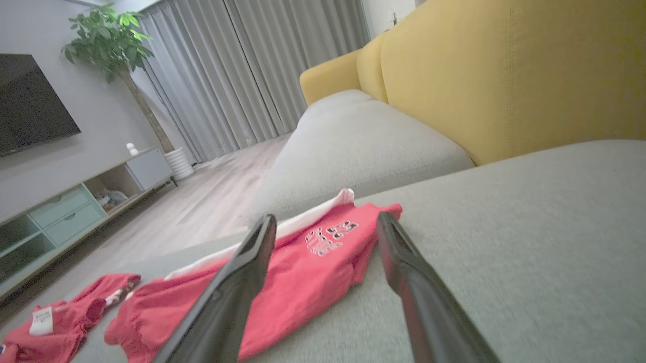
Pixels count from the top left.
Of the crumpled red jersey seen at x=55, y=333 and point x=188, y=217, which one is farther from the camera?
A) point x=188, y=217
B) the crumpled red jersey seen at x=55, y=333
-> A
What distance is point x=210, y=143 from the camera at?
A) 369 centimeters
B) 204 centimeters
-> A
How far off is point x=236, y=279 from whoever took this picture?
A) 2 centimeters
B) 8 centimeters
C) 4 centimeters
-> B
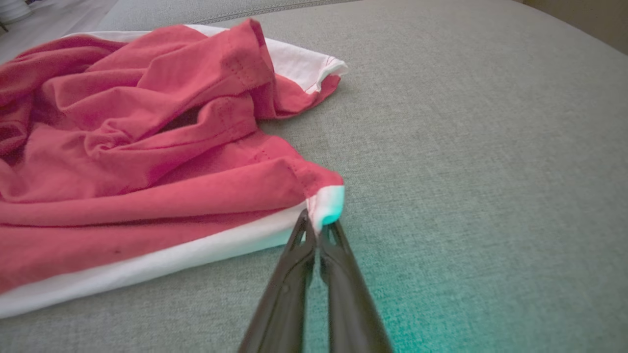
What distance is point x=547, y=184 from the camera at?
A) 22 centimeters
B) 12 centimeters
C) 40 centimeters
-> B
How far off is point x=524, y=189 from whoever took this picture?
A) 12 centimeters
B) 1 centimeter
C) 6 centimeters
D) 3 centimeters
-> A
